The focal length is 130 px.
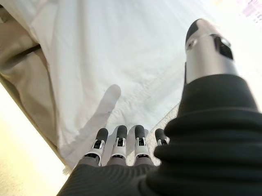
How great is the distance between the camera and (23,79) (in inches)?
11.22

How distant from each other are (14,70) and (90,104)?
208mm

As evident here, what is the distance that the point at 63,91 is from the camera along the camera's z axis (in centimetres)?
21.8

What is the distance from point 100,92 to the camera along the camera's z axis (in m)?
0.221

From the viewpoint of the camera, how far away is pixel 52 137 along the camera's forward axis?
0.992ft

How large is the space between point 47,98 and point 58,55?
0.133m

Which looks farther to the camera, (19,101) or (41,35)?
(19,101)

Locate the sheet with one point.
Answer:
(123,61)

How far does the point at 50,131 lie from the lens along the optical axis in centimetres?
30.3

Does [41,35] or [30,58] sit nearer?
[41,35]

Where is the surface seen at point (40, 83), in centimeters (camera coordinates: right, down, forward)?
(-21.0, -4.0, 29.1)

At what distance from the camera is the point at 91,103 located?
219 millimetres

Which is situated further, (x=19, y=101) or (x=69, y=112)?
(x=19, y=101)

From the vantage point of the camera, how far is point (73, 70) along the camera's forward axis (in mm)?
218

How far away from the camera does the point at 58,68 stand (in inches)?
8.39

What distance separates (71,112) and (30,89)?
153mm

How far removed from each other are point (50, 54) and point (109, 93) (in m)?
0.118

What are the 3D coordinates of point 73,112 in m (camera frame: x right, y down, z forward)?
(-0.101, 0.021, 0.221)
